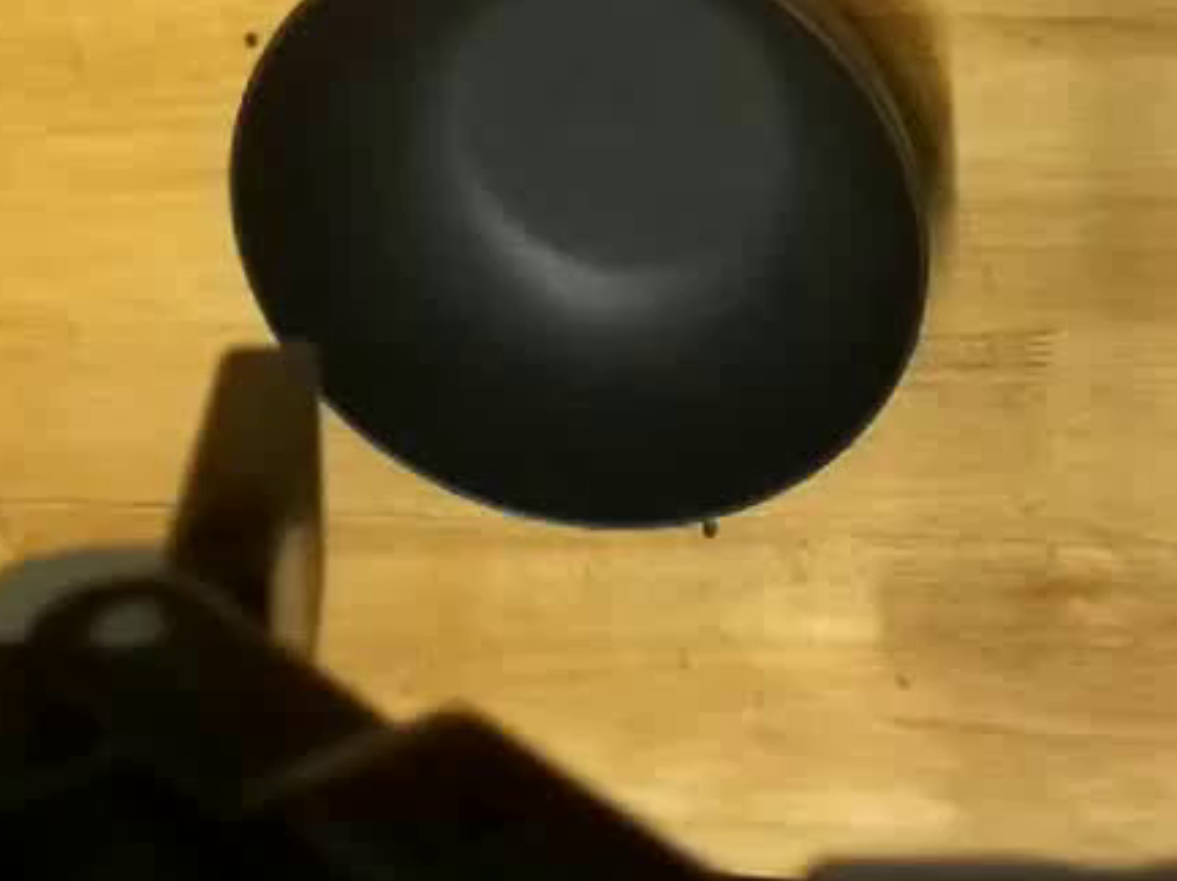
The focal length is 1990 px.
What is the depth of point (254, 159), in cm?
49.6
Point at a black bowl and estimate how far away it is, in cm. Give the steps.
Pixel: (580, 180)
Edge pixels: (235, 218), (928, 218)
Size in pixels = 928 - 235 = 693 px
Physical size ≈ 17.2 cm
Depth = focal length × physical size / size in pixels = 1990 × 17.2 / 693 = 49.4 cm
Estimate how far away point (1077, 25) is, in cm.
48.2
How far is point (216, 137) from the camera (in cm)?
56.8
